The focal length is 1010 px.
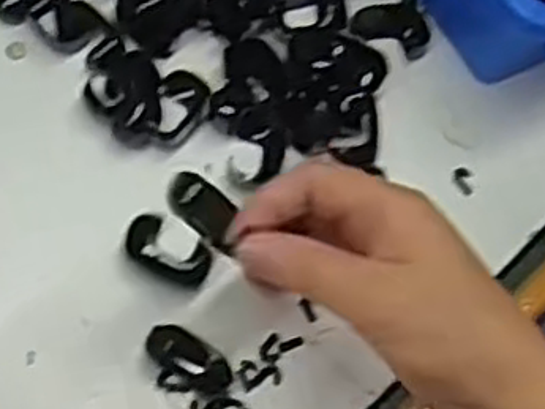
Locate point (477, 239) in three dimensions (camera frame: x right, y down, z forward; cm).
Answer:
(10.1, 1.7, 53.2)

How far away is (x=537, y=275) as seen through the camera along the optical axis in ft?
1.805

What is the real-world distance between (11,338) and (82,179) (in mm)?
88

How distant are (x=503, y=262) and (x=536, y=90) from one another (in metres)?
0.108

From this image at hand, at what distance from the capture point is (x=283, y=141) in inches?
20.75

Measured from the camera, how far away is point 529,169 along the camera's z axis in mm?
548

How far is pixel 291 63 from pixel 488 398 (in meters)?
0.228

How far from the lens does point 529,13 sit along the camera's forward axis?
1.662ft

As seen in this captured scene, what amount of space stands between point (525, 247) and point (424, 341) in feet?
0.557

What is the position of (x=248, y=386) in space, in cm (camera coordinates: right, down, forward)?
(-1.2, 8.4, 47.4)

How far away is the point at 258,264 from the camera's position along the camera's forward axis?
0.400m

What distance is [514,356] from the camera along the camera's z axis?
0.389 meters

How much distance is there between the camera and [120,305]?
1.557ft

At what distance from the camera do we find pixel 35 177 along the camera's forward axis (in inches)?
19.56

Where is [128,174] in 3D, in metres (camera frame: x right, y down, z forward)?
(-0.072, -0.015, 0.504)

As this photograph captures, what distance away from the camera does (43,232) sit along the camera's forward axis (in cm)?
48.5
